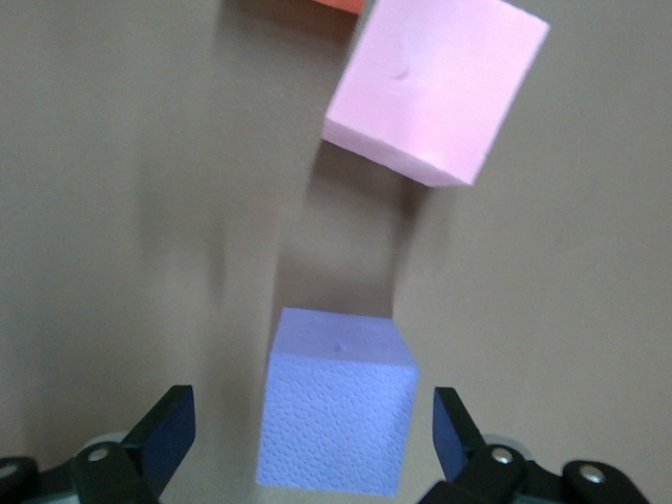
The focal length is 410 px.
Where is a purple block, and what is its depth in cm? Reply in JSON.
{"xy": [337, 415], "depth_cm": 16.6}
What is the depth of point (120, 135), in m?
0.198
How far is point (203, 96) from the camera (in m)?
0.197
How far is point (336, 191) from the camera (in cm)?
20.9
